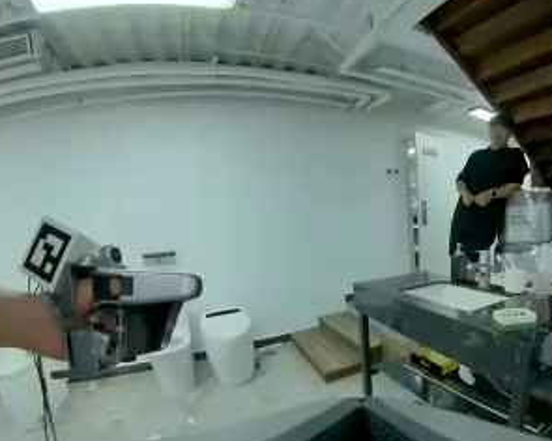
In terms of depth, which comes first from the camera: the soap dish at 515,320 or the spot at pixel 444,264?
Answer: the soap dish at 515,320
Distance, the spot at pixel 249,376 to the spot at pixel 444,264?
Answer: 2.92 m
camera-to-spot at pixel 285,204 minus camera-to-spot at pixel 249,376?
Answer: 0.80 m
